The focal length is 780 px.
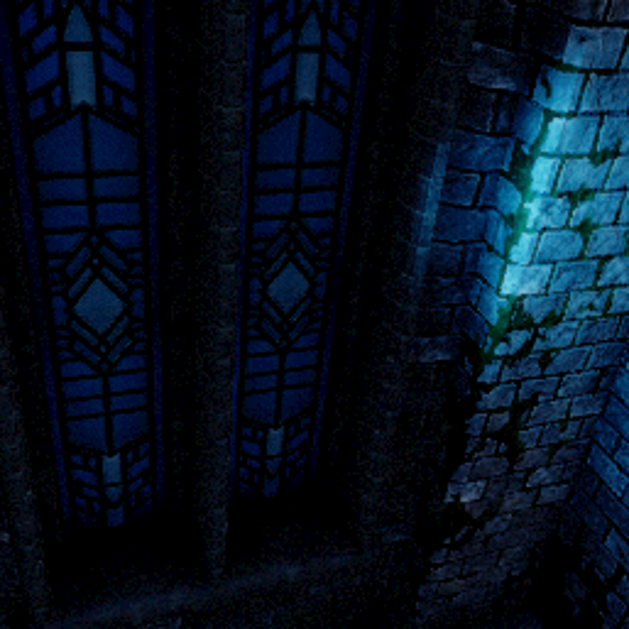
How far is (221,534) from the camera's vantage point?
4413 millimetres

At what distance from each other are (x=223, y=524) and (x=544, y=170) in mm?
2540

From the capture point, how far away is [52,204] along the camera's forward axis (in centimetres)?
359

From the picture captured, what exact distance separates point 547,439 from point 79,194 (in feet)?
9.94

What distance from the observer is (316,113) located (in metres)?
3.82

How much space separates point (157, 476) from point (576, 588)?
119 inches

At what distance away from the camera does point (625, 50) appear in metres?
3.47

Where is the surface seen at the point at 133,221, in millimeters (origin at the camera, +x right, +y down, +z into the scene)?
(-855, -419, 3771)

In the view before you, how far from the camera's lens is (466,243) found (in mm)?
4090

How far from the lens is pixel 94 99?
343 cm

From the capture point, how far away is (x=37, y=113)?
338cm

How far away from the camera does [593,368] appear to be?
4536mm

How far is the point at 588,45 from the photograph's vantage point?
3394 millimetres

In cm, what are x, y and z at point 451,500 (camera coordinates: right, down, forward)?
(85, 117, 476)

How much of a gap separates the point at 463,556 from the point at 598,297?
1997 mm

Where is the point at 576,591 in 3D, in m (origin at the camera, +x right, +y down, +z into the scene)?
(1.85, 1.97, 5.34)

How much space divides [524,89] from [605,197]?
667 millimetres
